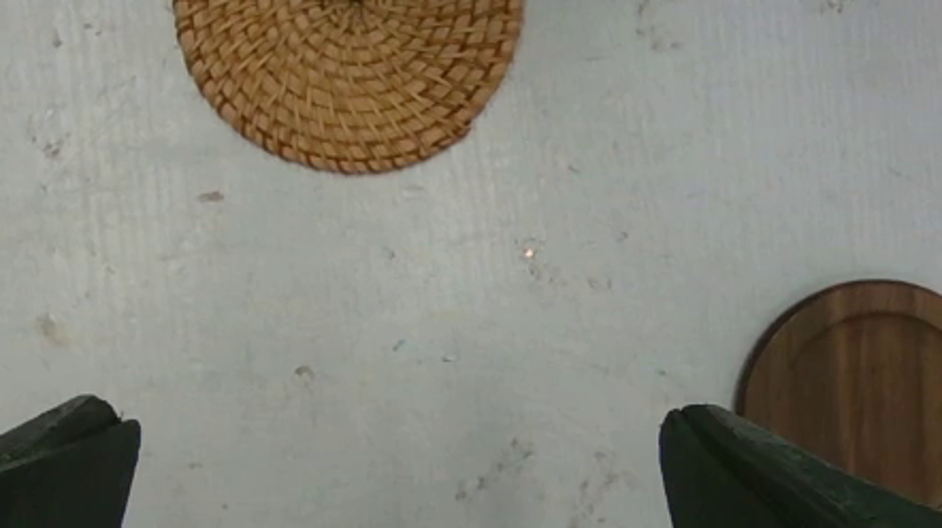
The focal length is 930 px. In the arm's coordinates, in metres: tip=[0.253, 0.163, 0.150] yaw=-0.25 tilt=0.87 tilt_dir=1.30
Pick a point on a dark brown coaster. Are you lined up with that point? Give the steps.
Dark brown coaster: pixel (872, 384)
Spot straight below the gripper: (384, 367)
Offset right in the image ~ 0.156 m
Offset up in the image ~ -0.005 m
Image right, in the arm's axes = (cos(yaw), sin(yaw)) = (cos(-0.25), sin(-0.25)) = (0.969, -0.247)
Image up, in the arm's axes = (-sin(yaw), cos(yaw)) = (0.247, 0.969)
Move = offset right * image right + offset up * image up = 0.156 * (0.969, -0.247) + (-0.005) * (0.247, 0.969) = (0.150, -0.043) m
Goal = tip + move = (0.253, 0.163) + (0.150, -0.043) = (0.403, 0.120) m
Length of the move = sqrt(0.150**2 + (-0.043)**2) = 0.156 m
Lined up (within 0.02 m)? 0.156 >= 0.02, so no
